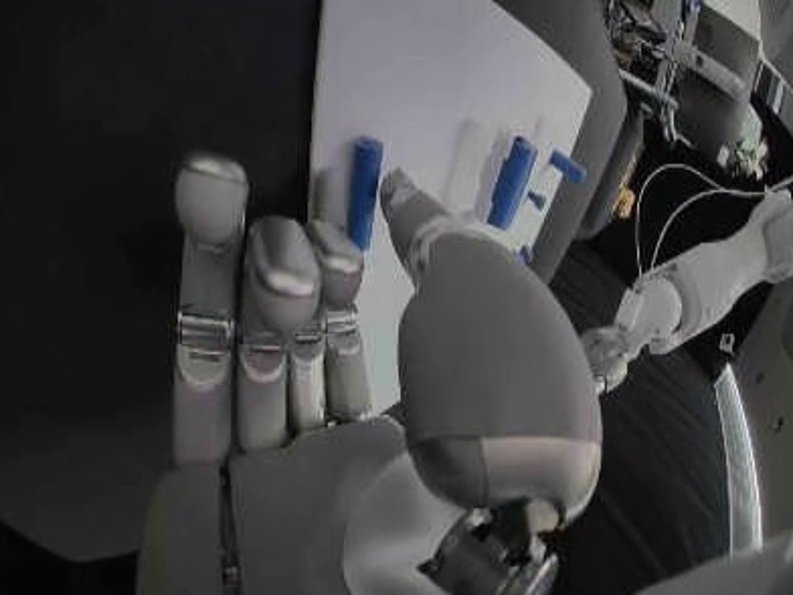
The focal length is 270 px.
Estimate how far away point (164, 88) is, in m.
0.081
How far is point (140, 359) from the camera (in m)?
0.128
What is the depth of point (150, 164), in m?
0.091
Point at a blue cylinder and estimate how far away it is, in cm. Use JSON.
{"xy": [512, 181], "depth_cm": 19.7}
